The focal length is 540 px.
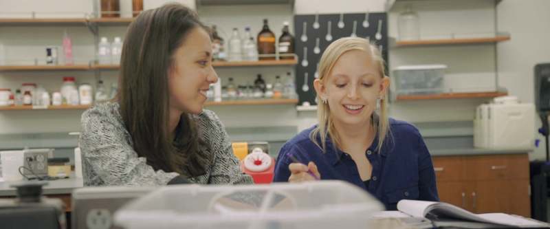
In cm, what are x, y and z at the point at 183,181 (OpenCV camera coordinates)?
(-17, 13, 100)

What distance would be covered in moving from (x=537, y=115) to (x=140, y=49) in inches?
150

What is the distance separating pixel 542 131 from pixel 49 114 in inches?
146

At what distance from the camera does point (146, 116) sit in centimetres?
134

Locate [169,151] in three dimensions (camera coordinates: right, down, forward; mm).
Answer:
(-265, 93, 1348)

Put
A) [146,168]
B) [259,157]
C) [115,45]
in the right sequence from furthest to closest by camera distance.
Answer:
1. [115,45]
2. [259,157]
3. [146,168]

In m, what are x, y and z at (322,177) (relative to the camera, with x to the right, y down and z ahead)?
(0.14, 0.18, 1.56)

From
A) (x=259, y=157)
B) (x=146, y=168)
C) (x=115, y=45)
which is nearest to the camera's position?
(x=146, y=168)

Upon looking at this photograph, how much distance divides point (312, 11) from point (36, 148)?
2405 millimetres

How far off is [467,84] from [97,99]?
2.90m

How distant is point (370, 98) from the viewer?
1619 millimetres

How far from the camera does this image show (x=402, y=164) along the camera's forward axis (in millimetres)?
1604

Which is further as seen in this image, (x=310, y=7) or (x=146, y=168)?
(x=310, y=7)

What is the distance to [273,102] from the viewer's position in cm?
400

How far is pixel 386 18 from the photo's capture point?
14.0 feet

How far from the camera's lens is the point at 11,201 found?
801mm

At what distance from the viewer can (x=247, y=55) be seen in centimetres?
404

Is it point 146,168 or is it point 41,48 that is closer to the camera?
point 146,168

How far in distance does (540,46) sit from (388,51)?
1.22 m

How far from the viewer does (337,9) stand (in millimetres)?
4316

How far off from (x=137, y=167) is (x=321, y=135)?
2.25 ft

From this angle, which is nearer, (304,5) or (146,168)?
(146,168)

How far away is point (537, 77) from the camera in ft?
14.0
